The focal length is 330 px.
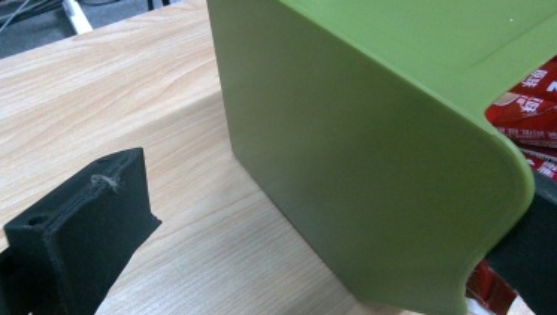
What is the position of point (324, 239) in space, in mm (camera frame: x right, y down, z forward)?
(23, 40, 160)

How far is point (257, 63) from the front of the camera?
12.9cm

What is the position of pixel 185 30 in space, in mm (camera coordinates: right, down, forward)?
(-92, -127, 319)

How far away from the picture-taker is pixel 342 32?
87 millimetres

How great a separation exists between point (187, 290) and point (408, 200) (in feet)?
0.416

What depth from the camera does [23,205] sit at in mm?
198

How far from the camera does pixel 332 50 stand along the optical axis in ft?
0.294

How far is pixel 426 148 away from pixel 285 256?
120mm

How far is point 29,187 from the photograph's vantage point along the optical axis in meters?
0.206

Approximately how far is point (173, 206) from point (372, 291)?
122mm

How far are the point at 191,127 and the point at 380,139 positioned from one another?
0.572 feet

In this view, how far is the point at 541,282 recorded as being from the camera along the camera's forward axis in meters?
0.061

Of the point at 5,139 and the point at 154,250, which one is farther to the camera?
the point at 5,139

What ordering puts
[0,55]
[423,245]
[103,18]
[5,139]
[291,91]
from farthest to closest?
[103,18] > [0,55] > [5,139] > [291,91] > [423,245]

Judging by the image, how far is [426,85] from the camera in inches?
2.84

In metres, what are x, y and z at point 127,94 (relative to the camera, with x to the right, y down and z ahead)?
(-0.123, -0.051, 0.260)

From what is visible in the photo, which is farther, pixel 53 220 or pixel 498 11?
pixel 498 11

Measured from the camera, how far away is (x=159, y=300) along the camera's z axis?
0.542ft

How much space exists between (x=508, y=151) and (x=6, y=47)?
1.846 meters

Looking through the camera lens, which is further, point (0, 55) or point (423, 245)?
point (0, 55)

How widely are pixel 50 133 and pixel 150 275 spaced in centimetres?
14.2

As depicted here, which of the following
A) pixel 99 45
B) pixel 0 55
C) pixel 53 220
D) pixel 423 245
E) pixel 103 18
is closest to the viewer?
pixel 53 220

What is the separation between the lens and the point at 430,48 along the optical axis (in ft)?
0.283
